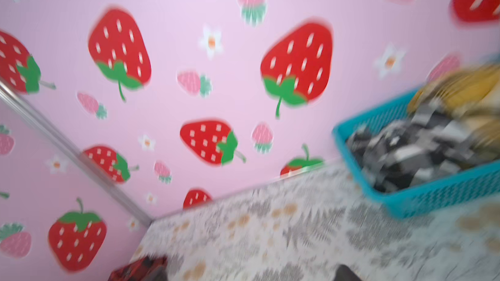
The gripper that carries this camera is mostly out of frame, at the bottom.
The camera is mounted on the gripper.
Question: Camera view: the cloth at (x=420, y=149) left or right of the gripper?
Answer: right

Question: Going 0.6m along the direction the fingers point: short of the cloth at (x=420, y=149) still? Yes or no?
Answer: No.

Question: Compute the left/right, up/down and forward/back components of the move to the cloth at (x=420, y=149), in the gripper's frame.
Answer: 0.299m right, then 0.058m down, then 0.265m forward.

